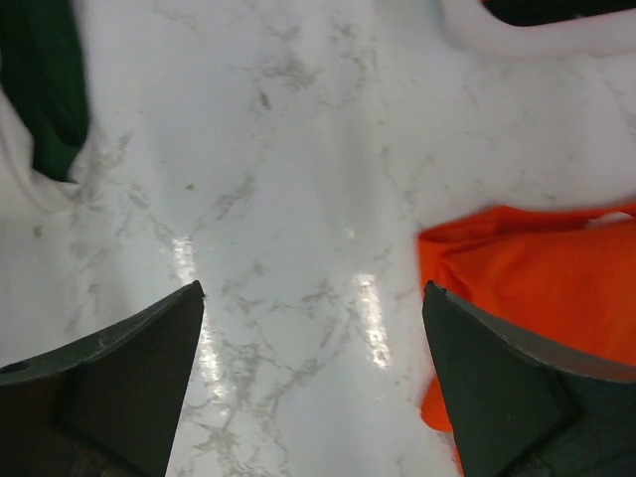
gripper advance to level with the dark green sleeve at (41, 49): 18.5 cm.
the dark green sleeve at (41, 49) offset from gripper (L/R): Left by 18.1 cm.
